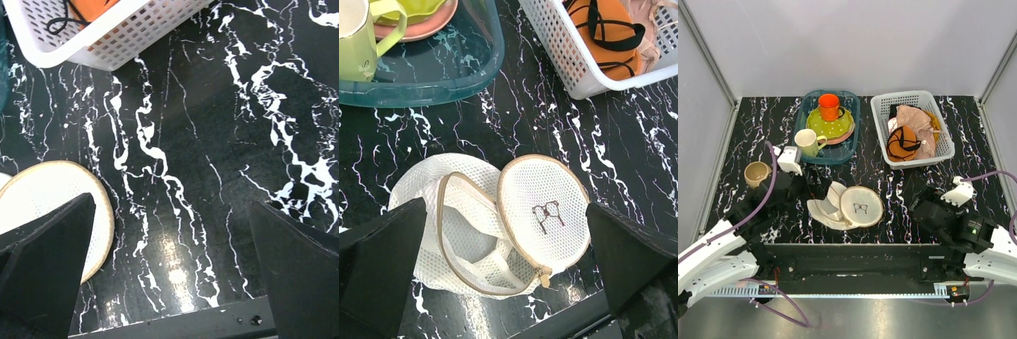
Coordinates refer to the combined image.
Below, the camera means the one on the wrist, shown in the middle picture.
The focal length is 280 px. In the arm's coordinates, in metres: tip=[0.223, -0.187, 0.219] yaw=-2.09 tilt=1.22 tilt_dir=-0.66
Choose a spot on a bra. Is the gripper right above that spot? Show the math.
Bra: pixel (614, 28)
Spot straight below the gripper: (448, 239)
Gap right in the picture ≈ 0.212 m
Gap up in the picture ≈ 0.320 m
Picture right, in the arm's axes = (cos(yaw), sin(yaw)) = (cos(-2.09), sin(-2.09)) = (-0.496, -0.868)
Picture up, in the arm's axes = (-sin(yaw), cos(yaw)) = (0.868, -0.496)
Move = gap right · picture right + gap up · picture up = 0.212 · (-0.496, -0.868) + 0.320 · (0.868, -0.496) = (0.173, -0.343) m
Target = tip + move = (0.223, -0.187) + (0.173, -0.343) = (0.396, -0.530) m
Distance to move = √(0.173² + (-0.343)²) = 0.384 m
Lined up (within 0.02 m)? 0.384 ≥ 0.02, so no
